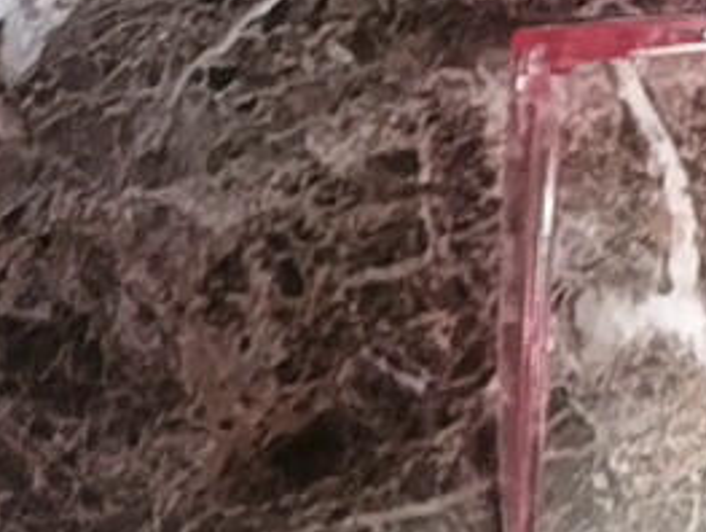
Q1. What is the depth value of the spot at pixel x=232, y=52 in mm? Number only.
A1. 134

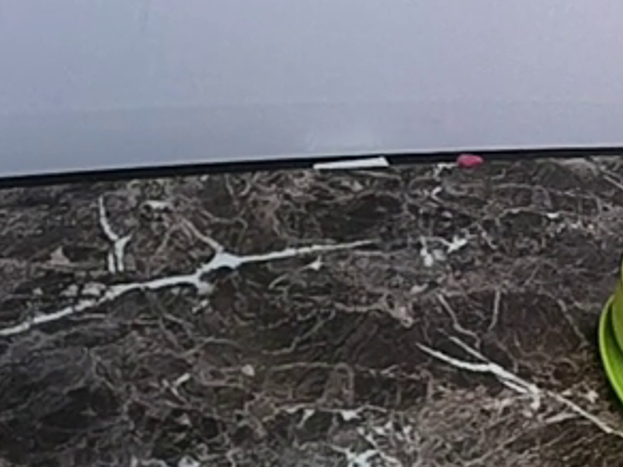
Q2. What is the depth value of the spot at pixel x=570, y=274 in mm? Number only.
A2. 500

